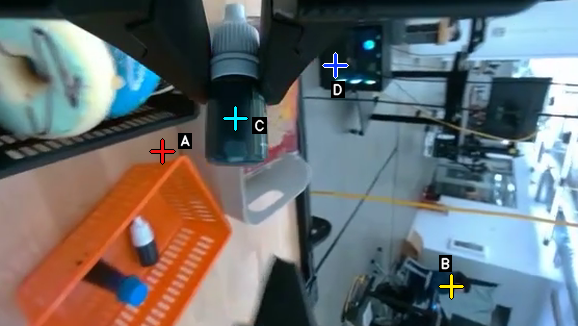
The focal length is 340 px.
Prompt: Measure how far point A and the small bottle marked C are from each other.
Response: 24 cm

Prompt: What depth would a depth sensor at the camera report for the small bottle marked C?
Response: 10 cm

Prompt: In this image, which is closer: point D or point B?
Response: point D

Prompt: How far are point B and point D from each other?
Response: 352 cm

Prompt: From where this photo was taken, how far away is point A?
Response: 31 cm

